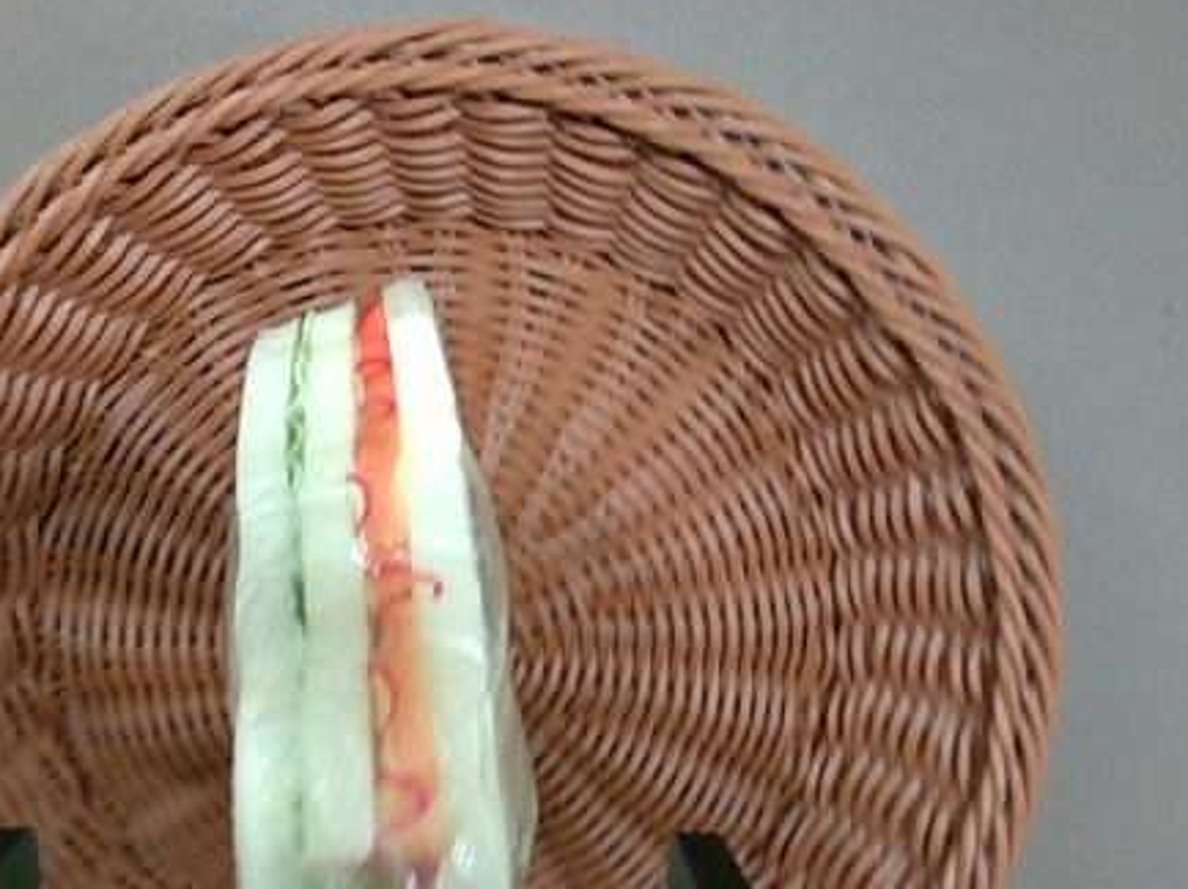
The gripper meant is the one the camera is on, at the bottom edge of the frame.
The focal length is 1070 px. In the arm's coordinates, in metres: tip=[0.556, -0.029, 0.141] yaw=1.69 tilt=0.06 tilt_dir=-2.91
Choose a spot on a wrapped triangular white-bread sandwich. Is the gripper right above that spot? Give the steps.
Wrapped triangular white-bread sandwich: pixel (371, 632)
Where the gripper would land: (371, 792)
Offset right in the picture ≈ 0.000 m
Offset up in the picture ≈ 0.025 m
Picture right, in the arm's axes = (cos(yaw), sin(yaw)) = (cos(1.69), sin(1.69)) = (-0.119, 0.993)
Picture up, in the arm's axes = (-sin(yaw), cos(yaw)) = (-0.993, -0.119)
Move = offset right · picture right + offset up · picture up = 0.000 · (-0.119, 0.993) + 0.025 · (-0.993, -0.119) = (-0.025, -0.003) m
Goal = tip + move = (0.556, -0.029) + (-0.025, -0.003) = (0.531, -0.032) m
Length of the move = √((-0.025)² + (-0.003)²) = 0.025 m
Lined up (within 0.02 m)? 0.025 ≥ 0.02, so no
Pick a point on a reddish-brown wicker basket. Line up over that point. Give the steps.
Reddish-brown wicker basket: pixel (791, 525)
Where the gripper would land: (371, 792)
Offset right in the picture ≈ 0.107 m
Offset up in the picture ≈ 0.034 m
Picture right, in the arm's axes = (cos(yaw), sin(yaw)) = (cos(1.69), sin(1.69)) = (-0.119, 0.993)
Picture up, in the arm's axes = (-sin(yaw), cos(yaw)) = (-0.993, -0.119)
Move = offset right · picture right + offset up · picture up = 0.107 · (-0.119, 0.993) + 0.034 · (-0.993, -0.119) = (-0.046, 0.102) m
Goal = tip + move = (0.556, -0.029) + (-0.046, 0.102) = (0.510, 0.073) m
Length of the move = √((-0.046)² + 0.102²) = 0.112 m
Lined up before moving (within 0.02 m)? 0.112 ≥ 0.02, so no
